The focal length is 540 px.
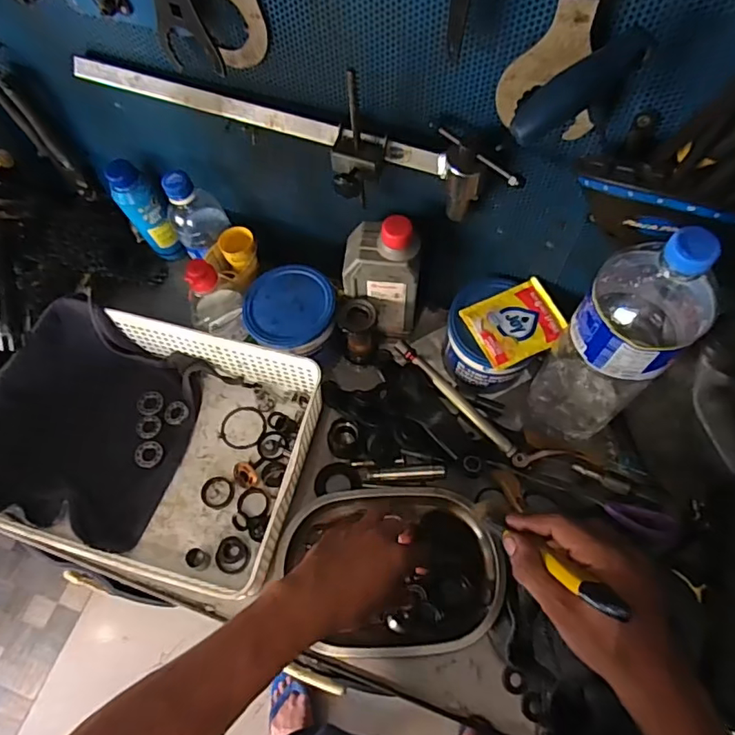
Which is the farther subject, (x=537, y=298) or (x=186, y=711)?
(x=537, y=298)

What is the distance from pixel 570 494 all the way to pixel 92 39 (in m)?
0.657

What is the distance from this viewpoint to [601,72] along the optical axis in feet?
1.014

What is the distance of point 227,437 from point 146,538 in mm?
134

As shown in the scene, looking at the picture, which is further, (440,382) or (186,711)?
(440,382)

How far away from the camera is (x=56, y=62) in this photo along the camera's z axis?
0.534 m

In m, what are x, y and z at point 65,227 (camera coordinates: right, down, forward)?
(-0.385, -0.179, 0.684)

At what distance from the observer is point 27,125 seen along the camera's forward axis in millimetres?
610

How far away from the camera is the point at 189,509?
1.919 feet

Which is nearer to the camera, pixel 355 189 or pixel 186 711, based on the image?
pixel 186 711

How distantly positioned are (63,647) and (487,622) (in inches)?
49.84

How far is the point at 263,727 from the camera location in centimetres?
121.4

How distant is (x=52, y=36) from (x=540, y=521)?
617 millimetres

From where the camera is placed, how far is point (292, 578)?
0.440 meters

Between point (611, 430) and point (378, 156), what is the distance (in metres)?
0.401

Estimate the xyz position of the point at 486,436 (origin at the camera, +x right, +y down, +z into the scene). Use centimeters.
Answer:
(13.3, 7.7, 59.9)

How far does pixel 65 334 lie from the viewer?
611mm

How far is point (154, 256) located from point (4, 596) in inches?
45.24

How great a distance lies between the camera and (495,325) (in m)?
0.565

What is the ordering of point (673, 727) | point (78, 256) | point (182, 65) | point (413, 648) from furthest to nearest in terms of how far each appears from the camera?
1. point (78, 256)
2. point (413, 648)
3. point (182, 65)
4. point (673, 727)

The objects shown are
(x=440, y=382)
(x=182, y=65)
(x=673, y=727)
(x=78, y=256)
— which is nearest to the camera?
(x=673, y=727)

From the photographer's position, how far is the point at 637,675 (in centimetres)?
36.0

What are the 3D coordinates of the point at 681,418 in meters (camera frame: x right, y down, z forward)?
(0.278, 0.045, 0.474)
